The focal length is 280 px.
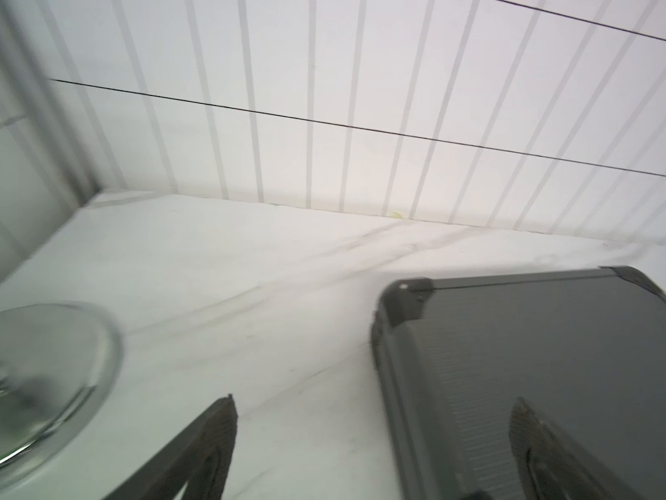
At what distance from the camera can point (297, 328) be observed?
32.2cm

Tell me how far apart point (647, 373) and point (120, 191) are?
651 mm

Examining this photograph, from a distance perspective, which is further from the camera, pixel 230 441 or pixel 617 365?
pixel 617 365

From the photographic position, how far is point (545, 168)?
16.91 inches

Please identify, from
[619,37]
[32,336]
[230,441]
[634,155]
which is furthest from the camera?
[634,155]

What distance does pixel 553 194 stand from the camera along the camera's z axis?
17.92 inches

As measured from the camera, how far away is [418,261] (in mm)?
412

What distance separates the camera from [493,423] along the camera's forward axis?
84mm

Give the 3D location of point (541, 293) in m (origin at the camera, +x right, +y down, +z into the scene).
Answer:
(0.204, 0.040, 0.253)

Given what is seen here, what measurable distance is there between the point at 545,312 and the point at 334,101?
1.130 ft

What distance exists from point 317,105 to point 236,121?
11.7 cm

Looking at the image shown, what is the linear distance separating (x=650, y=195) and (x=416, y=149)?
0.446m

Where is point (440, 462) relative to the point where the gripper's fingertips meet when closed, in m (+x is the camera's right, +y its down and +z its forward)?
(0.055, 0.070, 0.068)

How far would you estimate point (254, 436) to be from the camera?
0.248 meters

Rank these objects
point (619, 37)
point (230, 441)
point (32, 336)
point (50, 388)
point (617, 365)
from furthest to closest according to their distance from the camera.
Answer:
point (619, 37)
point (32, 336)
point (50, 388)
point (617, 365)
point (230, 441)

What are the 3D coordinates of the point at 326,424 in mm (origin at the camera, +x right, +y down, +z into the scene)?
(-5, 149, 258)

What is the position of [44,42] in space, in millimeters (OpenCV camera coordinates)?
(-331, -225, 361)

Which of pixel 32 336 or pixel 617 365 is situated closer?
pixel 617 365

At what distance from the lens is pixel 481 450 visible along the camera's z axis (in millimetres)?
162

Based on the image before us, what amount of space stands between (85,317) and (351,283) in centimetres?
27.3

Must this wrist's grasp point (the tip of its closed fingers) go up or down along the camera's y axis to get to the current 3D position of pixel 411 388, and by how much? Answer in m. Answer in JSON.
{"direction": "down", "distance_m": 0.042}

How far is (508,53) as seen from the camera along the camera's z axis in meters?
0.340

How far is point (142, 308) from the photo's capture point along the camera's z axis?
0.325 metres

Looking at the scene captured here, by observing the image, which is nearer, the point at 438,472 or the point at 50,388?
the point at 438,472

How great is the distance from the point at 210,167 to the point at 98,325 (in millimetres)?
248

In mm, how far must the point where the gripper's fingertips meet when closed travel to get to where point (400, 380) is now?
127

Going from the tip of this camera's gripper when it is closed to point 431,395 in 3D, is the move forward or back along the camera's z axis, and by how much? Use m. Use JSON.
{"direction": "forward", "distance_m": 0.090}
